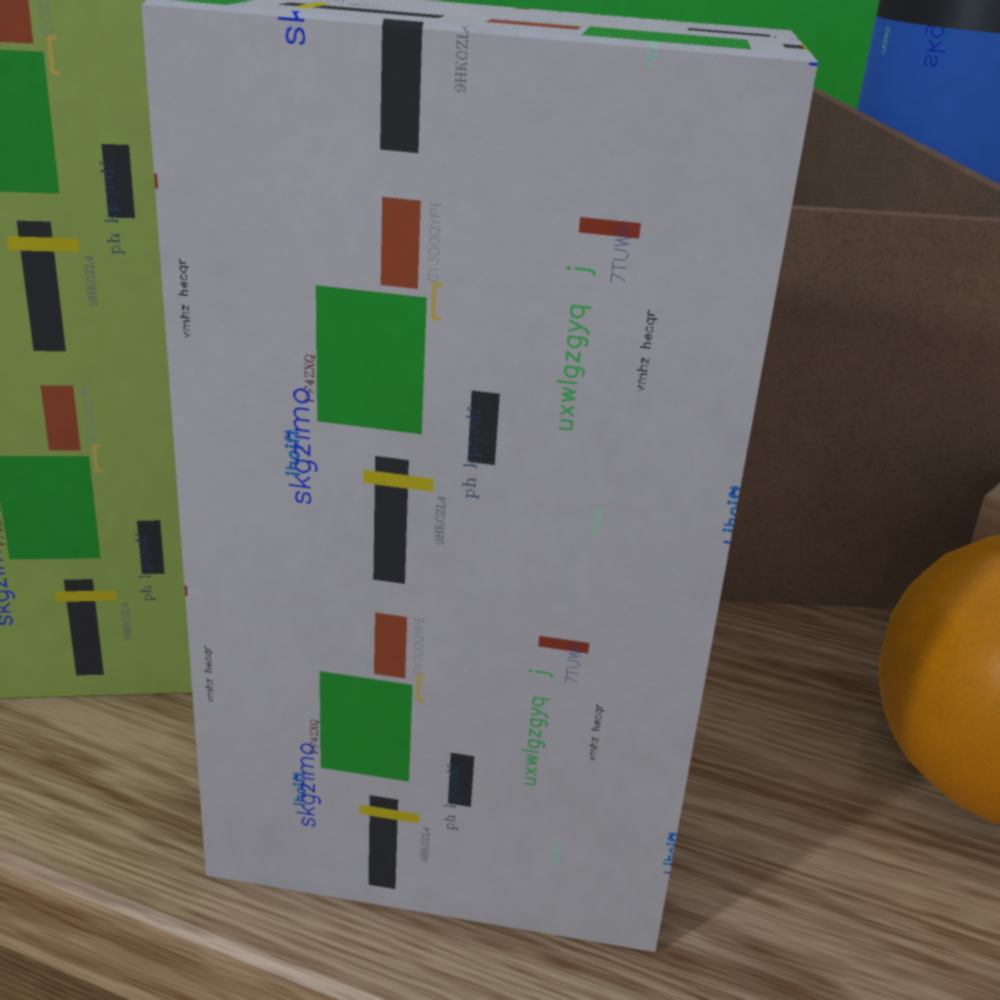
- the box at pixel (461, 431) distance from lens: 182 mm
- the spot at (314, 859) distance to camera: 230 mm
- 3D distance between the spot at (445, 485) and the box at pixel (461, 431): 10 mm
